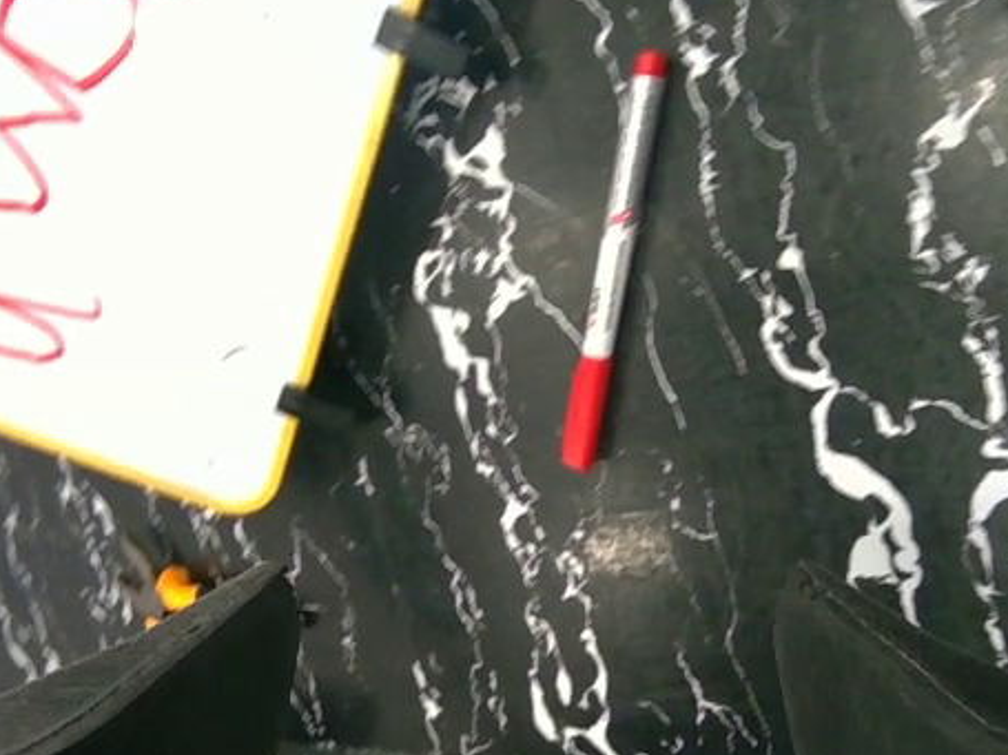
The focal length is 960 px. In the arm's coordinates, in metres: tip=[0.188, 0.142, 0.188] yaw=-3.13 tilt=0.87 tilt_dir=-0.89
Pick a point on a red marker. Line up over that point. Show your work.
Red marker: pixel (652, 65)
Where the gripper would land: (886, 408)
Error right in the image ≈ -0.078 m
Error up in the image ≈ 0.104 m
Image right, in the arm's axes = (cos(yaw), sin(yaw)) = (cos(-3.13), sin(-3.13)) = (-1.000, -0.012)
Image up, in the arm's axes = (-sin(yaw), cos(yaw)) = (0.012, -1.000)
Move = error right · image right + error up · image up = -0.078 · (-1.000, -0.012) + 0.104 · (0.012, -1.000) = (0.079, -0.103) m
Target = tip + move = (0.188, 0.142) + (0.079, -0.103) = (0.267, 0.039) m
Distance to move = √(0.079² + (-0.103)²) = 0.130 m
Lined up to begin with (within 0.02 m)? 0.130 ≥ 0.02, so no
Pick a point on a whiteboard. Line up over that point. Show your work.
Whiteboard: pixel (1, 131)
Where the gripper would land: (886, 408)
Error right in the image ≈ -0.300 m
Error up in the image ≈ 0.090 m
Image right, in the arm's axes = (cos(yaw), sin(yaw)) = (cos(-3.13), sin(-3.13)) = (-1.000, -0.012)
Image up, in the arm's axes = (-sin(yaw), cos(yaw)) = (0.012, -1.000)
Move = error right · image right + error up · image up = -0.300 · (-1.000, -0.012) + 0.090 · (0.012, -1.000) = (0.301, -0.086) m
Target = tip + move = (0.188, 0.142) + (0.301, -0.086) = (0.489, 0.056) m
Distance to move = √(0.301² + (-0.086)²) = 0.313 m
Lined up to begin with (within 0.02 m)? 0.313 ≥ 0.02, so no
